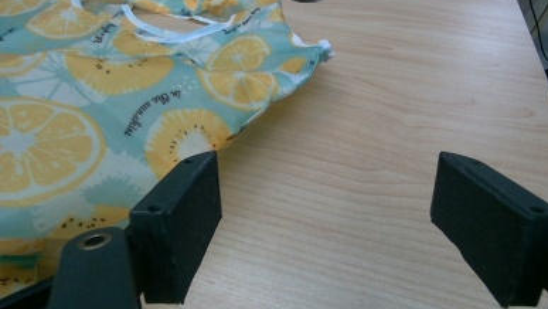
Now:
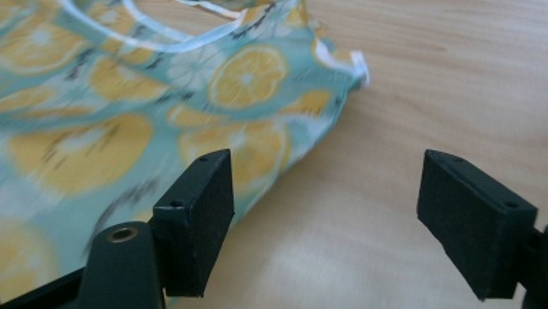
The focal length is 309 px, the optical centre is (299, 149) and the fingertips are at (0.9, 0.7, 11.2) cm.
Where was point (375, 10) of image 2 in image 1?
[336, 24]
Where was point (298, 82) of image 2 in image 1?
[280, 55]
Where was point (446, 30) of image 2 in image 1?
[391, 37]
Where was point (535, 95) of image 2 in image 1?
[458, 76]
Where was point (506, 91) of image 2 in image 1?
[437, 73]
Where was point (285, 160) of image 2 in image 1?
[274, 94]
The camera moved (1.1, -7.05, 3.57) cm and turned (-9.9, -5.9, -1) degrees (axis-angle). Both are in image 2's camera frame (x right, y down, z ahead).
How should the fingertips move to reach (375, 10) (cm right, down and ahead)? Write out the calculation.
In image 1: (336, 24)
Lens distortion: small
Corrected for the turn = (336, 24) rotated by (9.9, 5.9, 1) degrees = (377, -46)
Parallax in y = -46 - 10 = -56 px
Pixels from centre = -46 - 149 = -195 px
Depth = (focal length × move down - pixels from centre × move ahead) / parallax = (309 × (-7.05) - (-195) × 3.57) / (-56) = (-2178.45 - (-696.15)) / (-56) = -1482.3 / (-56) = 26.5 cm
Right of the camera ≈ 6.6 cm
Down from the camera ≈ -12.0 cm
From the fingertips = (right, down, depth) - fingertips = (6.6, -12.0, 26.5) - (0.9, 0.7, 11.2) = (5.7, -12.7, 15.3) cm
Between the fingers? no
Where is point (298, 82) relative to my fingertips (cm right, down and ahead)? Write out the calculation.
In image 1: (280, 55)
Lens distortion: small
Corrected for the turn = (280, 55) rotated by (9.9, 5.9, 1) degrees = (314, -7)
Parallax in y = -7 - 82 = -89 px
Pixels from centre = -7 - 149 = -156 px
Depth = (focal length × move down - pixels from centre × move ahead) / parallax = (309 × (-7.05) - (-156) × 3.57) / (-89) = (-2178.45 - (-556.92)) / (-89) = -1621.53 / (-89) = 18.2 cm
Right of the camera = (x - centre x) × depth / focal length = (298 - 299) × 18.2 / 309 = -0.1 cm
Down from the camera = (y - centre y) × depth / focal length = (82 - 149) × 18.2 / 309 = -3.9 cm
From the fingertips = (right, down, depth) - fingertips = (-0.1, -3.9, 18.2) - (0.9, 0.7, 11.2) = (-1.0, -4.6, 7.0) cm
Between the fingers? no
